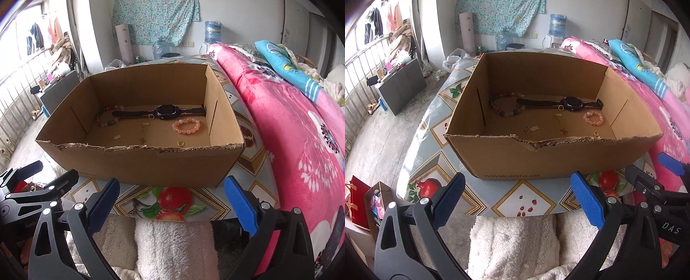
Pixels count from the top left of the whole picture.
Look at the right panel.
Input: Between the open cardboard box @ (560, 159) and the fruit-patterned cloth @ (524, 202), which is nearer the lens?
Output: open cardboard box
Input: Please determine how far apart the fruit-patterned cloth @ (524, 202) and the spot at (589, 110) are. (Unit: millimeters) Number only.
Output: 265
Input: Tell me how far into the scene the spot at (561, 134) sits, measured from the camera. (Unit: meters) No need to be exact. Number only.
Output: 0.25
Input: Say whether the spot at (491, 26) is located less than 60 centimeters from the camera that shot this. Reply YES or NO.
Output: NO.
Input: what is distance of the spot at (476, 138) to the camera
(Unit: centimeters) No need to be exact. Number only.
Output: 10
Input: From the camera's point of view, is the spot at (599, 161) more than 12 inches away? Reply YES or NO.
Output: NO.
